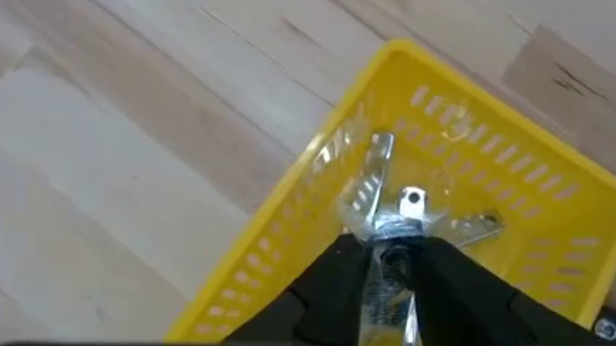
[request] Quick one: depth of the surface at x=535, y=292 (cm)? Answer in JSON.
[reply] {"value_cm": 17.9}
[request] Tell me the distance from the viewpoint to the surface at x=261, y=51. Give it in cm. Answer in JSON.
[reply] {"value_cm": 23.2}
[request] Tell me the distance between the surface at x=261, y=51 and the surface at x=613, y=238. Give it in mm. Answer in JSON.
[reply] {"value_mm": 174}
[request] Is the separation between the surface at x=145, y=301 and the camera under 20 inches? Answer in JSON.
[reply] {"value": true}
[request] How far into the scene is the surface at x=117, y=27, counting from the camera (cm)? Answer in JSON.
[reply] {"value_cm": 23.3}
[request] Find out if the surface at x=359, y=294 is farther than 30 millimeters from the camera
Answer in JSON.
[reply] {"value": true}
